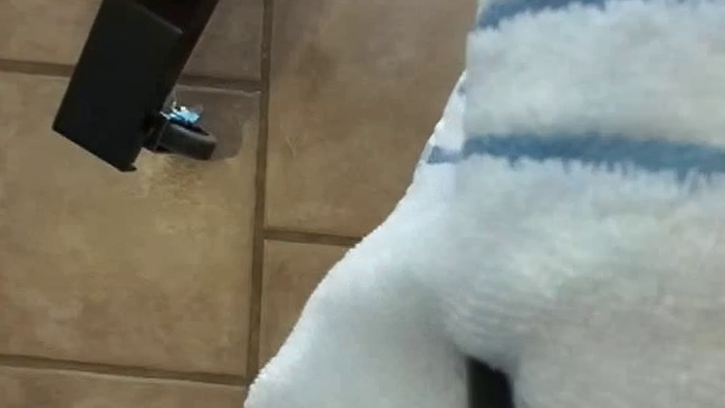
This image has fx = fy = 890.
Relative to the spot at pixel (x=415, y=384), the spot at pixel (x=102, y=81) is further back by 64.3 cm.
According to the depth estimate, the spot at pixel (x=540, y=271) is 12.6 cm from the camera.
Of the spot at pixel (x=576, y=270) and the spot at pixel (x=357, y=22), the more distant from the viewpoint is the spot at pixel (x=357, y=22).
